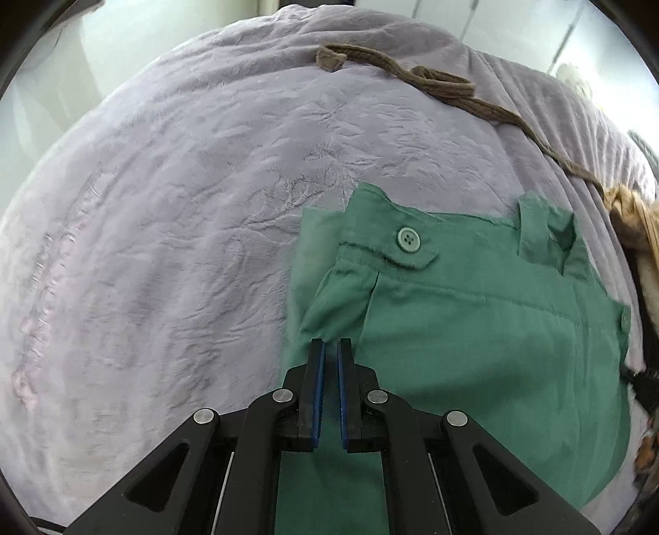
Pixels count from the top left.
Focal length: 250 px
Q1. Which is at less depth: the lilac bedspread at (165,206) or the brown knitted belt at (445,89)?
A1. lilac bedspread

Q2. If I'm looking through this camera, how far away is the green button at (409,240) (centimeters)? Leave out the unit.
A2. 14.1

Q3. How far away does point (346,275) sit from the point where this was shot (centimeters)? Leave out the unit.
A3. 13.1

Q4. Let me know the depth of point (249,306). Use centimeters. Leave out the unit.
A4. 13.9

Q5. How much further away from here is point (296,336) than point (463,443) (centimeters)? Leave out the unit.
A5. 7.1

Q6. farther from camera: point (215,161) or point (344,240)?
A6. point (215,161)

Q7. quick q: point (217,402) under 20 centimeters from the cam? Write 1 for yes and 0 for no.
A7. 1

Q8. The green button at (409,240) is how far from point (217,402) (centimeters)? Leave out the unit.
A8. 14.1

